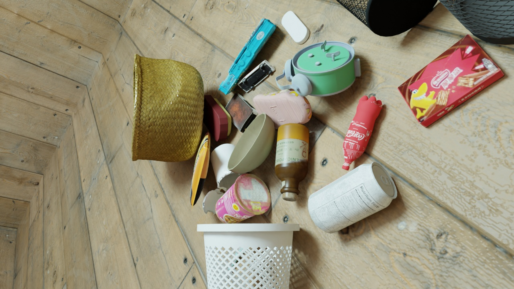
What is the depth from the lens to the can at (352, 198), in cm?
62.6
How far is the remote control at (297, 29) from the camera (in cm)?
94.7
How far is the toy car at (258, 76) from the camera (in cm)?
99.4
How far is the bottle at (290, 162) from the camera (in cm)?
76.5
